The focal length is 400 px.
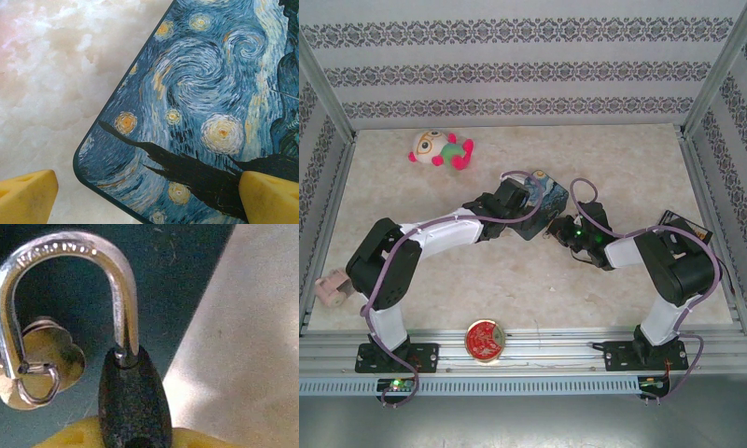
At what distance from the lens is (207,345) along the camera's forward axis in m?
0.106

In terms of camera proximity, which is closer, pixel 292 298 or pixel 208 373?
pixel 292 298

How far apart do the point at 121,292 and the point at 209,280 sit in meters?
0.029

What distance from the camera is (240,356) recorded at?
0.098 metres

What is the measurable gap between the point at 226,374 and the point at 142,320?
0.084 ft

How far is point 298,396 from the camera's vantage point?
8.8 cm

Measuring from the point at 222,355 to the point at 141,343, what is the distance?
0.022 meters

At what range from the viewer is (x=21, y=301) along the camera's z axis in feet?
0.287

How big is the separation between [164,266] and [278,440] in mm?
48

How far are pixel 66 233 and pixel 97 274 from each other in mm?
19

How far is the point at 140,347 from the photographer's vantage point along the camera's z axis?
95 millimetres

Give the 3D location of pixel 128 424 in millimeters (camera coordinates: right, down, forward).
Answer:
(-4, 18, 82)

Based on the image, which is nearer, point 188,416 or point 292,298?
point 292,298

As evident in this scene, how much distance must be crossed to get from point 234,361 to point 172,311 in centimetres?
2.1

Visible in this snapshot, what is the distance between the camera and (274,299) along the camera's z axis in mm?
89

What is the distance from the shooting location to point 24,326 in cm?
9.2

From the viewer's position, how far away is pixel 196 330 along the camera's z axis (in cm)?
10.8

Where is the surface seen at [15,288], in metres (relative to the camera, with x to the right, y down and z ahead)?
(-0.029, -0.010, 0.085)

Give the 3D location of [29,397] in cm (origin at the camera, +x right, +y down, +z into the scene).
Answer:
(-2.9, 1.5, 9.6)

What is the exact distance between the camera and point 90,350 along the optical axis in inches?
4.12
